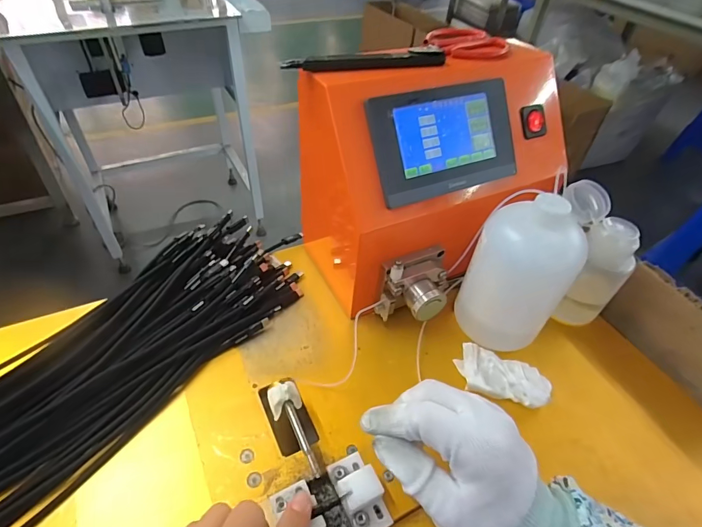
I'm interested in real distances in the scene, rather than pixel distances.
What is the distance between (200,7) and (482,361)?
50.82 inches

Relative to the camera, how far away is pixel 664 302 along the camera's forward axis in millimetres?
387

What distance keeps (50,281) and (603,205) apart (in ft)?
5.62

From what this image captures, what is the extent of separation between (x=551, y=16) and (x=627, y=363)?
2073 mm

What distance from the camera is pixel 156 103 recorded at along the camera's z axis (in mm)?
2167

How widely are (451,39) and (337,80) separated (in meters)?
0.14

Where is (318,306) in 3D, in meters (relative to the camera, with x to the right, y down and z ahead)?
(-0.032, 0.043, 0.404)

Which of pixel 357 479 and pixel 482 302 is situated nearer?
pixel 357 479

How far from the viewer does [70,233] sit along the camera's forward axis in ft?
4.89

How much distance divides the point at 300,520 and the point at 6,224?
1.59 meters

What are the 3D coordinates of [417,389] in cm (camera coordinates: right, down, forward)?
(4.1, 7.8, 25.0)

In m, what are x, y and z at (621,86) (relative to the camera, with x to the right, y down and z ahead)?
(1.169, -0.763, 1.763)

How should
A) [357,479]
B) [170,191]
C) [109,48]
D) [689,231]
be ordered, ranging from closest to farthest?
[357,479]
[109,48]
[689,231]
[170,191]

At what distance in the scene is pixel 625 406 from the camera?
1.128 ft

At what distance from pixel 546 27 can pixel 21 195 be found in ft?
7.45

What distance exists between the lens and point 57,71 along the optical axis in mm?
1170

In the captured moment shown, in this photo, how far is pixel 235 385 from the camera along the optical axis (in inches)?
13.33

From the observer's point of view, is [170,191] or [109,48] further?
[170,191]

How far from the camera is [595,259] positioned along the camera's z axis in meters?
0.38

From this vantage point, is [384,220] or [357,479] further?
[384,220]

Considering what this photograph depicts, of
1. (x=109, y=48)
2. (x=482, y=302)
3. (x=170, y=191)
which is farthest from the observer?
(x=170, y=191)

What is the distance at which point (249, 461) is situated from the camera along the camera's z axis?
11.71 inches

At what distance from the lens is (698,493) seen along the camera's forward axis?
0.30m
